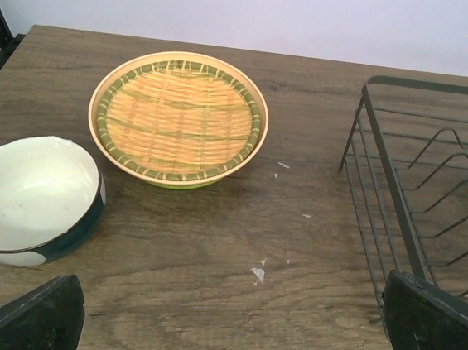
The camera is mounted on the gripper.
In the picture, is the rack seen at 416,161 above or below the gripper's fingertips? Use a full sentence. In the picture, the rack seen at 416,161 is above the gripper's fingertips.
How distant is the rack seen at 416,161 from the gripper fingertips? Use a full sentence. The gap between the jaw tips and the rack seen at 416,161 is about 0.406 meters.
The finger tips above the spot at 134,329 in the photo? Yes.
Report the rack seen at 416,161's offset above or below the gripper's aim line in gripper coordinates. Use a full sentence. For the arm to point straight at the rack seen at 416,161, its up/down shift in the gripper's frame is 0.089 meters down.
